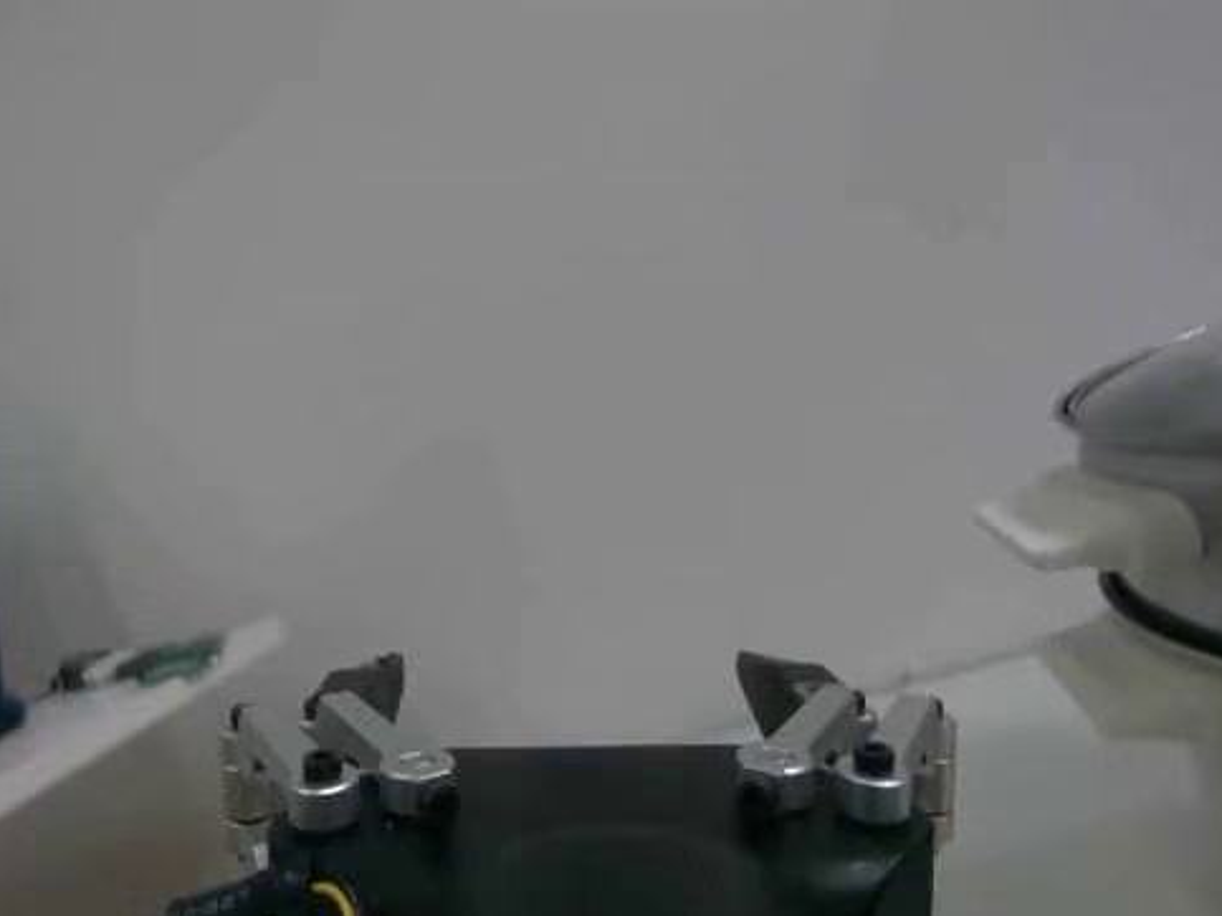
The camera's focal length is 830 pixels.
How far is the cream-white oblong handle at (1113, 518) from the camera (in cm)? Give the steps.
Real size ≈ 7.6 cm
Edges: (977, 518), (1192, 518)
Size in pixels = 1192 - 977 = 215 px
Distance = focal length · real size / size in pixels = 830 · 7.6 / 215 = 29.3 cm
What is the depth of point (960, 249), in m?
0.60
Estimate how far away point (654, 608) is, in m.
0.69
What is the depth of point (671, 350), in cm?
65.7
